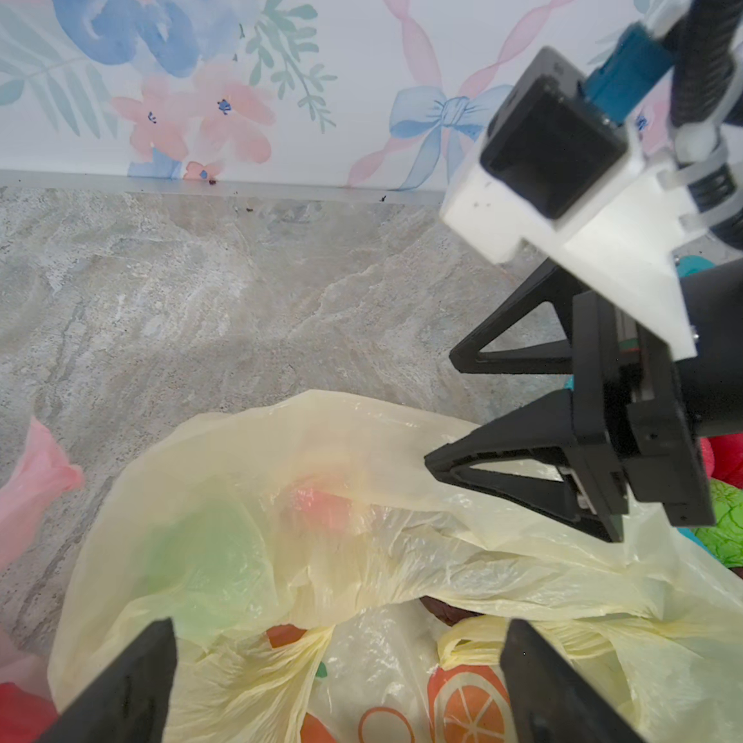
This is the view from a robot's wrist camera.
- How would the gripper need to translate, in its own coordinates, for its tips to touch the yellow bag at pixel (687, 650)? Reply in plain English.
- 18.4 cm to the right, 13.1 cm down and 8.4 cm forward in the hand's frame.
